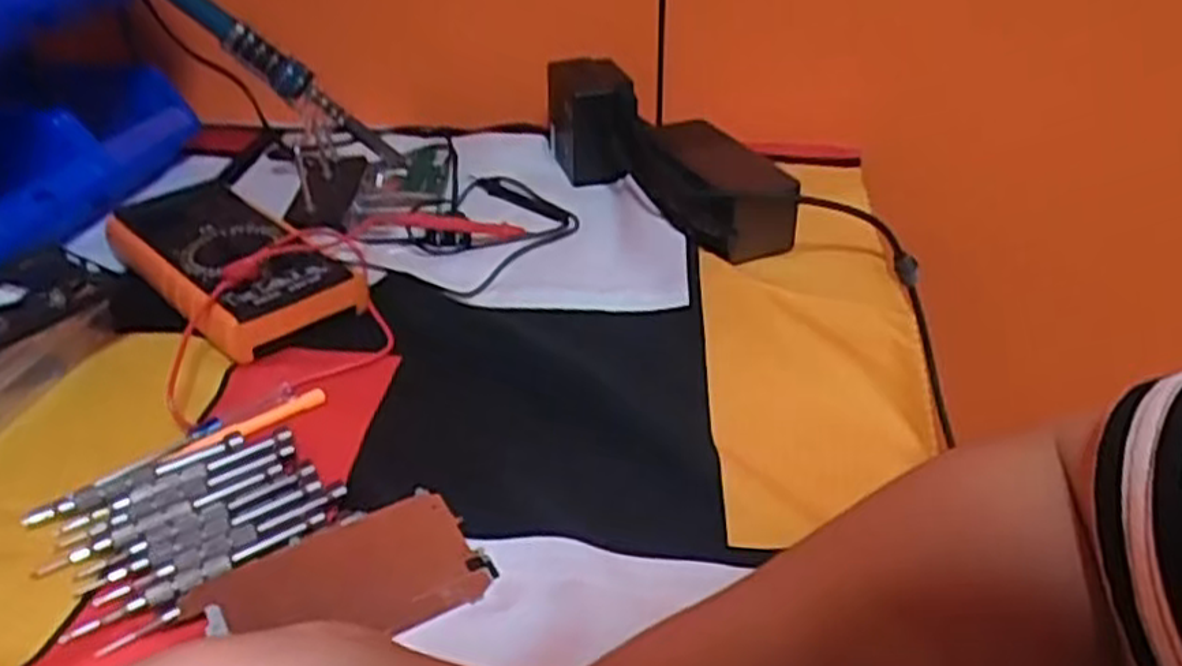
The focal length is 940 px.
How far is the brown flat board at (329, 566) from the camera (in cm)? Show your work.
Endpoints: (183, 614), (454, 514)
Real span ≈ 11.5 cm
Span in pixels = √((454 − 183)² + (614 − 514)²) = 289 px
Depth = focal length × real span / span in pixels = 940 × 11.5 / 289 = 37.4 cm
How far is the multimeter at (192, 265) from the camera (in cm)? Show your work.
Endpoints: (108, 218), (364, 307)
Real span ≈ 16.4 cm
Span in pixels = √((364 − 108)² + (307 − 218)²) = 271 px
Depth = focal length × real span / span in pixels = 940 × 16.4 / 271 = 56.9 cm
